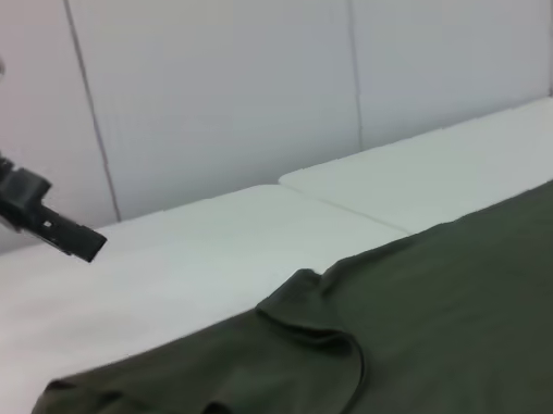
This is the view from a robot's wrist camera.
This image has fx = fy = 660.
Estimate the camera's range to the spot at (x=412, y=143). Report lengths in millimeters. Looks like 1014 mm.
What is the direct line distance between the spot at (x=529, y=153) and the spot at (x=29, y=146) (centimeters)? It's about 63.9 cm.
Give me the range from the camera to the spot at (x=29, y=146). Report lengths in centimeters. About 81.4 cm.
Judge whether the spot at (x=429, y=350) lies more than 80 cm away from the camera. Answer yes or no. no
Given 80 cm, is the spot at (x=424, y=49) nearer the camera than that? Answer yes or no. no
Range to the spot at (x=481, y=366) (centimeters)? Estimated at 42.4 cm.
